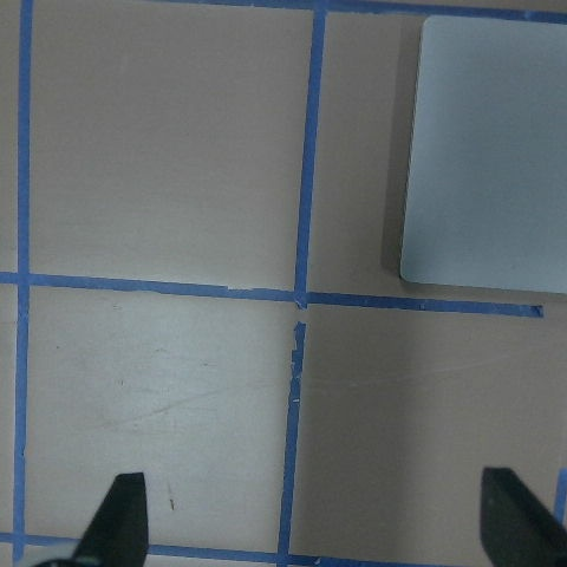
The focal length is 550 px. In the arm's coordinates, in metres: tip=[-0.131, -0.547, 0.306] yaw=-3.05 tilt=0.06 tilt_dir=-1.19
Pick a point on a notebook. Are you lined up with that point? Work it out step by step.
Notebook: pixel (525, 155)
Spot straight below the gripper: (291, 330)
Gap right in the image ≈ 0.190 m
Gap up in the image ≈ 0.142 m
Image right, in the arm's axes = (cos(yaw), sin(yaw)) = (cos(-3.05), sin(-3.05)) = (-0.996, -0.091)
Image up, in the arm's axes = (-sin(yaw), cos(yaw)) = (0.091, -0.996)
Move = gap right × image right + gap up × image up = 0.190 × (-0.996, -0.091) + 0.142 × (0.091, -0.996) = (-0.176, -0.159) m
Goal = tip + move = (-0.131, -0.547) + (-0.176, -0.159) = (-0.307, -0.706) m
Distance to move = √((-0.176)² + (-0.159)²) = 0.237 m
Lined up (within 0.02 m)? 0.237 ≥ 0.02, so no
